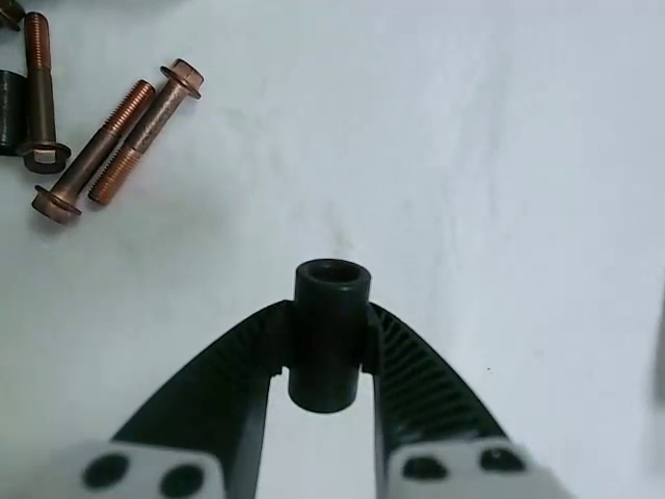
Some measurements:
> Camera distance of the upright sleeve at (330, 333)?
The depth is 125 millimeters.
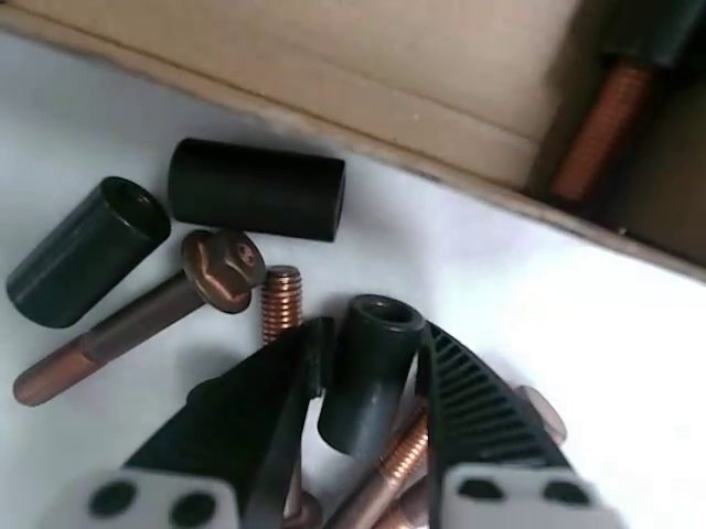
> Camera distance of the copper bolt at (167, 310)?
The depth is 116 millimeters.
